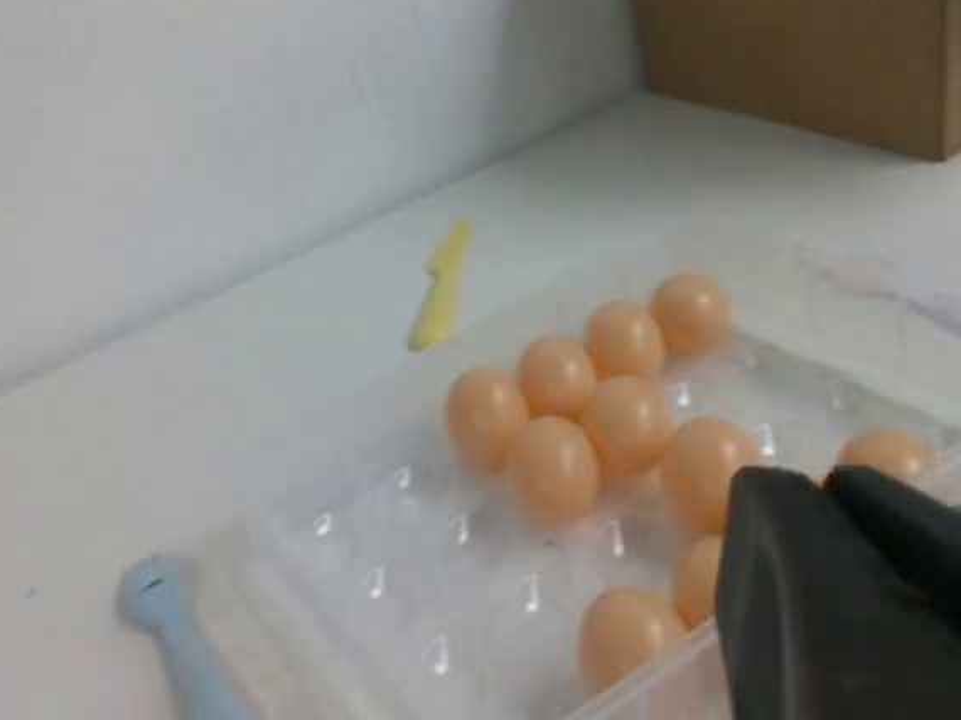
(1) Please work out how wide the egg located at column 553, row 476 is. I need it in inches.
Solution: 1.6 inches
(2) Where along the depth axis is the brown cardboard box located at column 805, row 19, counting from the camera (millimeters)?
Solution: 759 millimeters
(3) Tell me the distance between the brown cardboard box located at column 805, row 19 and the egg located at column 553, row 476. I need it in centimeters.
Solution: 47.2 centimeters
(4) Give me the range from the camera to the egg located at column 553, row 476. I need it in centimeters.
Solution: 46.3 centimeters
